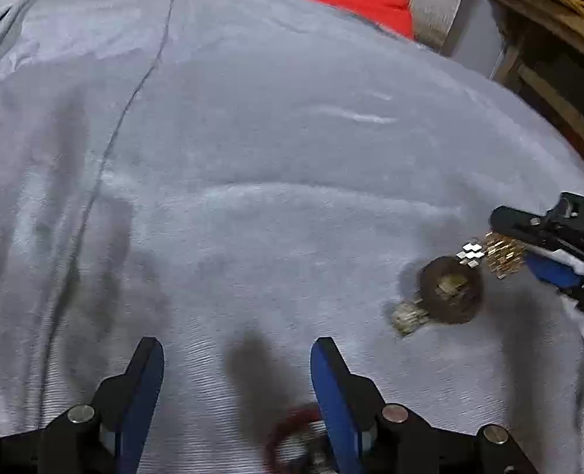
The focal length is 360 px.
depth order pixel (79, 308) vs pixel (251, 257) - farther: Pixel (251, 257)
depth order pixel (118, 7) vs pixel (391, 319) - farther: Pixel (118, 7)
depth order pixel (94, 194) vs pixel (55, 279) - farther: Pixel (94, 194)
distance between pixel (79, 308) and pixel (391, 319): 165 millimeters
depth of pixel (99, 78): 308 millimeters
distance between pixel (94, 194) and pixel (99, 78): 187 millimeters
